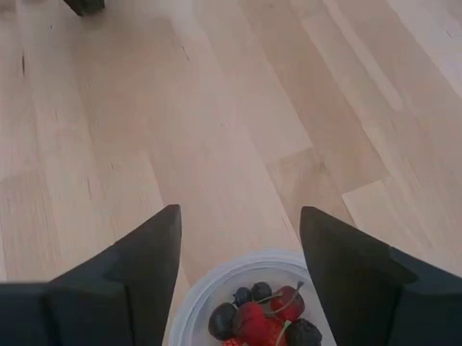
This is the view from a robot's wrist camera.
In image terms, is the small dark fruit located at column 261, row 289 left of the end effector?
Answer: No.
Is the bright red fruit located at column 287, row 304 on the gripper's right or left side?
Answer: Right.
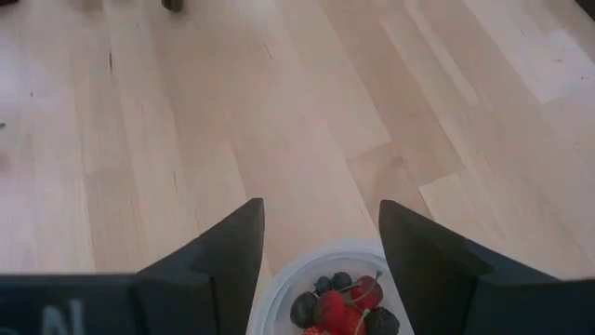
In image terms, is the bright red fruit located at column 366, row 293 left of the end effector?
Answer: No.
